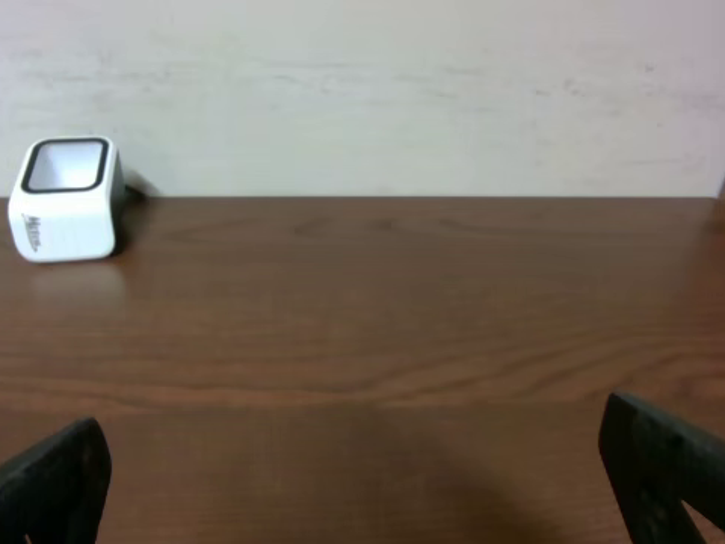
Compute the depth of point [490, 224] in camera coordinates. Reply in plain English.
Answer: 572 millimeters.
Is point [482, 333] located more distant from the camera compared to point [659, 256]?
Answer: No
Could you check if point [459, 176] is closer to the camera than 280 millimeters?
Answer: No
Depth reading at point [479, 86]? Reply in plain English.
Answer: I'd say 562 millimeters.
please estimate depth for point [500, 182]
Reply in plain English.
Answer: Close to 624 millimeters.
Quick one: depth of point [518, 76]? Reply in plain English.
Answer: The depth is 560 millimeters.
